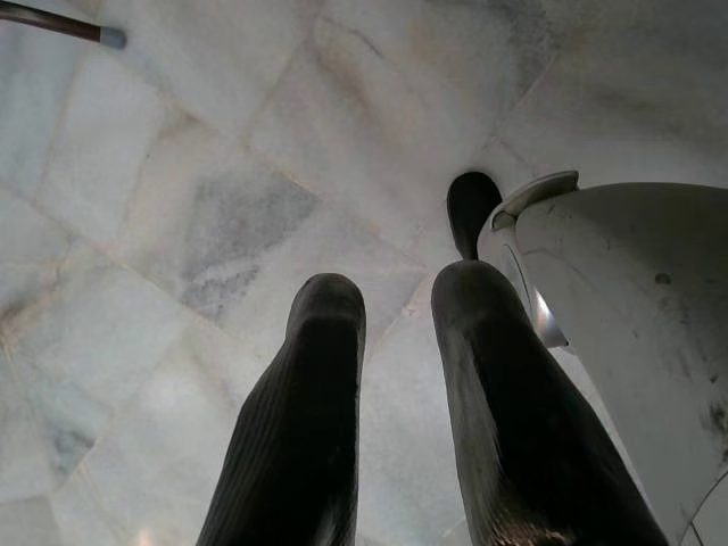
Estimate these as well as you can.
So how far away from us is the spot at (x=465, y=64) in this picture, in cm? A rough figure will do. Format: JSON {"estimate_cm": 59}
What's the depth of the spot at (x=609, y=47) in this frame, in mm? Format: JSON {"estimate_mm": 561}
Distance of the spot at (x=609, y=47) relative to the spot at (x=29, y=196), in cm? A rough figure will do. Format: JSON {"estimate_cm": 85}
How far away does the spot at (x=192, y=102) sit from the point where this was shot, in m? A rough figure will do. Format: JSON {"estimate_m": 0.65}
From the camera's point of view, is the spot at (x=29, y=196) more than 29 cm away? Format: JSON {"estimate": true}
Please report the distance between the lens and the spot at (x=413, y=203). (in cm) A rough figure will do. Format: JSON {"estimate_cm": 62}
